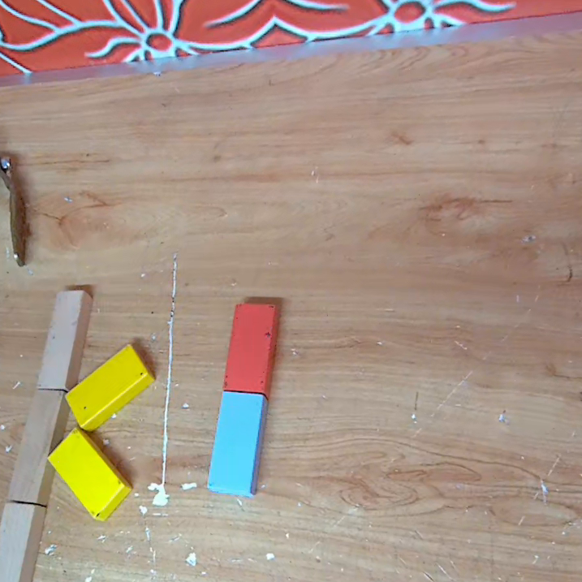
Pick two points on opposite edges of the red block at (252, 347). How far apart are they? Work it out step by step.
Real span ≈ 6.1 cm
Opposite edges: (246, 393), (258, 303)
Span in the image = sqrt((258 - 246)^2 + (393 - 303)^2) = 91 px
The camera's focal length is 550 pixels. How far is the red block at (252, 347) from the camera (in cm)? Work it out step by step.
Distance from the camera = focal length * real span / span in the image = 550 * 6.1 / 91 = 36.9 cm
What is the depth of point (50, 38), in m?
0.55
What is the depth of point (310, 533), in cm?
33.8
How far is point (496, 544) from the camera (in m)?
0.31
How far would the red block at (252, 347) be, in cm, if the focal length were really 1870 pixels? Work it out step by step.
Distance from the camera = focal length * real span / span in the image = 1870 * 6.1 / 91 = 125.4 cm
